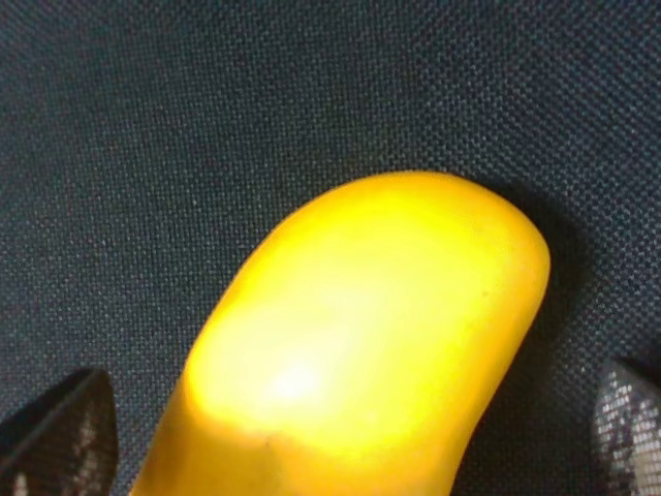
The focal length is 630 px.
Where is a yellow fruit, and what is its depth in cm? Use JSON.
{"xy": [360, 341], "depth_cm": 10.8}
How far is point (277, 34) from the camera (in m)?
0.160
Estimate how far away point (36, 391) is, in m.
0.176
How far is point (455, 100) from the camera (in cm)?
15.4
